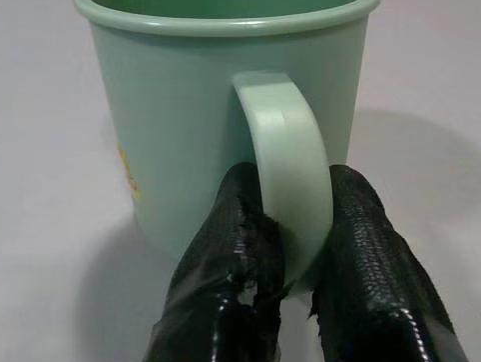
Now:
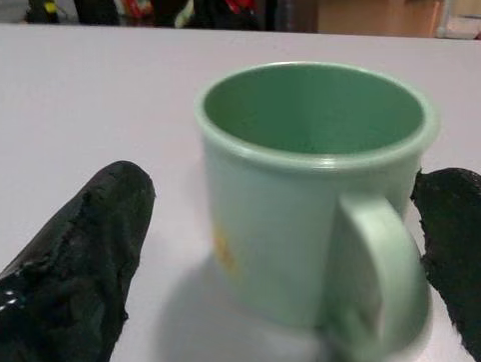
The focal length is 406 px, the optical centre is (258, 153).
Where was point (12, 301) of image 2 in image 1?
on the gripper
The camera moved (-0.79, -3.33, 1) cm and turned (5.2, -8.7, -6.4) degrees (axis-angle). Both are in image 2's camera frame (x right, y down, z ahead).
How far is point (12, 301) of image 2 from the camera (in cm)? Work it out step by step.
In image 1: it moves with the camera, so can't triangulate
Estimated depth ≈ 5.9 cm
